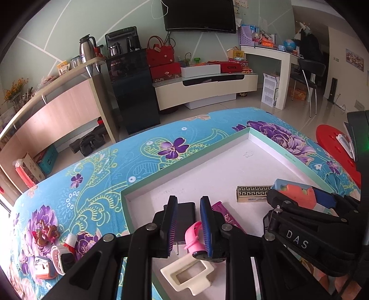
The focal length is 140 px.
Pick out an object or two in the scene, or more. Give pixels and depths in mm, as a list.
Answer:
- pink strap (194, 237): 122 mm

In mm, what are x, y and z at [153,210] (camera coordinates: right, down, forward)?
(-53, 75, 208)

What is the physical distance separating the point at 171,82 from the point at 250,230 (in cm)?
126.6

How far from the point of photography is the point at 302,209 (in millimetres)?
83

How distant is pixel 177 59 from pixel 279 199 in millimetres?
1618

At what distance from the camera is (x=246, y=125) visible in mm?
337

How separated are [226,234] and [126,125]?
4.114ft

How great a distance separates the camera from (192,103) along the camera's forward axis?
1372 millimetres

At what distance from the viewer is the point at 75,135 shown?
1200 millimetres

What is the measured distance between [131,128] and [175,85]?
21.70 inches

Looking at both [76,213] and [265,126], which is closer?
[76,213]

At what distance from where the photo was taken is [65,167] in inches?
38.32

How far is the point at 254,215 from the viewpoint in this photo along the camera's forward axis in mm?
180

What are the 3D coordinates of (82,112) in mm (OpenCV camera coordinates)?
(-979, -465, 996)

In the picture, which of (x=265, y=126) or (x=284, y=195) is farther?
(x=265, y=126)

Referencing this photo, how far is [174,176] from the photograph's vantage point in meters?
0.25

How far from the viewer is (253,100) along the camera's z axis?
1.55 meters

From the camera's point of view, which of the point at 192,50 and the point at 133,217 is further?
the point at 192,50
